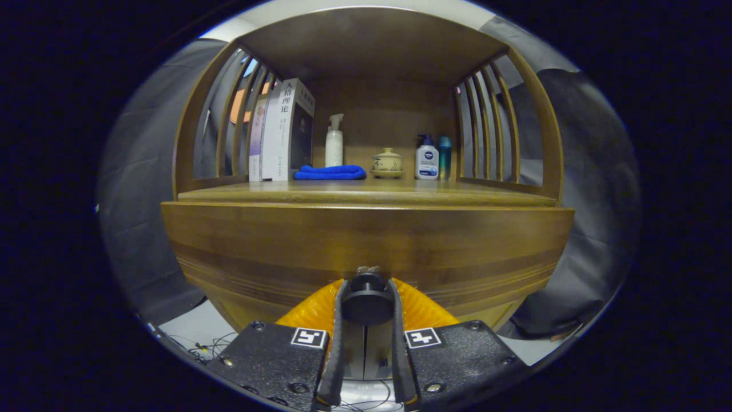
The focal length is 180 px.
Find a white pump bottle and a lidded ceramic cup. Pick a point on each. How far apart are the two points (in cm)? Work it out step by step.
White pump bottle: at (334, 141), depth ≈ 43.5 cm
Lidded ceramic cup: at (387, 162), depth ≈ 42.2 cm
Difference across the image ≈ 15.0 cm
Depth difference = 43.5 − 42.2 = 1.3 cm
Straight-line distance = √(difference across the image² + depth difference²) = √(15.0² + 1.3²) = 15.1 cm
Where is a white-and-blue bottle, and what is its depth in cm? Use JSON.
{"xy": [427, 159], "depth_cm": 45.9}
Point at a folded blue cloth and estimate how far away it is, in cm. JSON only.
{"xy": [330, 172], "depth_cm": 35.3}
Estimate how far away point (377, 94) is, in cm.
44.7
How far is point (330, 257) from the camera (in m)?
0.144
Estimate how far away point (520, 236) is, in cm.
14.8
